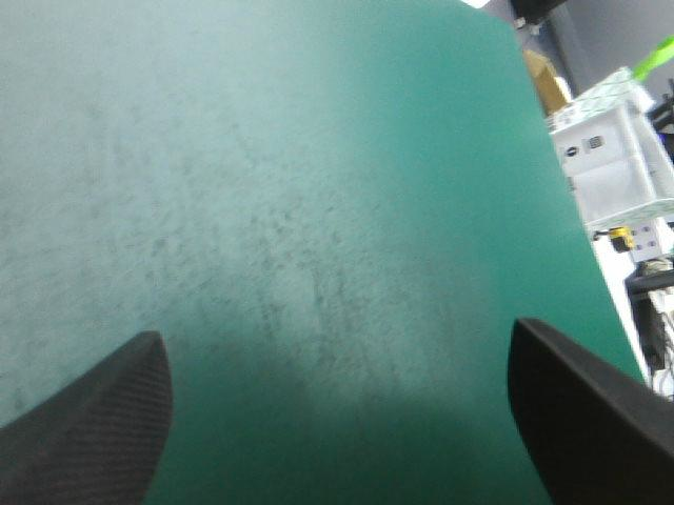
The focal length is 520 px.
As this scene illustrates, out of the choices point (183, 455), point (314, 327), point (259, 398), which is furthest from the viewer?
point (314, 327)

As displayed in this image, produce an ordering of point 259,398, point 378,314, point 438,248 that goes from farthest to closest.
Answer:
point 438,248
point 378,314
point 259,398

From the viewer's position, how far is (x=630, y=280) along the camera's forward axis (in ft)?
3.521

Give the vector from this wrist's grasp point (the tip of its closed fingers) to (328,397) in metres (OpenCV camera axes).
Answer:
(-0.005, 0.083, 0.229)

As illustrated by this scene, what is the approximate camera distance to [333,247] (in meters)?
0.405

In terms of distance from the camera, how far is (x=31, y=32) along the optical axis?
0.287m

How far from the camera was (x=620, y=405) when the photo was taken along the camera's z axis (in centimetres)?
8.1

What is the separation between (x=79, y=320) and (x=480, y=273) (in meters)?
0.413

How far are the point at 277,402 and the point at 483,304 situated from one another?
0.954 ft

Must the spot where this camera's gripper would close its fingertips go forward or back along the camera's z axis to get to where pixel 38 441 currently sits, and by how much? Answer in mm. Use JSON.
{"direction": "back", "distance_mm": 45}

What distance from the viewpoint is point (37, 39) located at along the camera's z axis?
0.289 metres

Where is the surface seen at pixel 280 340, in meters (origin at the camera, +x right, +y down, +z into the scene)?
(-0.034, 0.074, 0.338)

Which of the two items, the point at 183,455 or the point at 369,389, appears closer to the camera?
the point at 183,455

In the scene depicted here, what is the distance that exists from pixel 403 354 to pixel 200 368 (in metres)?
0.185

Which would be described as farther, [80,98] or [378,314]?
[378,314]

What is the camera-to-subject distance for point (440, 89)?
0.644 metres

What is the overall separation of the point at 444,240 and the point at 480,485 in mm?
221

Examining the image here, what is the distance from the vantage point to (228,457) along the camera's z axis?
28.6 cm

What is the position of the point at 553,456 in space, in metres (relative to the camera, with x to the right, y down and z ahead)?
(0.042, 0.044, 0.101)

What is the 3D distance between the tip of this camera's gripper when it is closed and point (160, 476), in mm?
186

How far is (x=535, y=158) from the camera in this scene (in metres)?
0.801

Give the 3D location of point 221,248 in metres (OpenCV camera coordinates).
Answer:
(-0.070, 0.014, 0.329)

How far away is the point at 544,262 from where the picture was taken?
691 millimetres

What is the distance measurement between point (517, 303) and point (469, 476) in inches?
8.90

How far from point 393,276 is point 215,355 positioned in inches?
7.53

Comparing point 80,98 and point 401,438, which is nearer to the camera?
point 80,98

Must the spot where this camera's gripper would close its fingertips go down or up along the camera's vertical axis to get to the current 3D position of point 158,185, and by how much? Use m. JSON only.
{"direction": "up", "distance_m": 0.056}
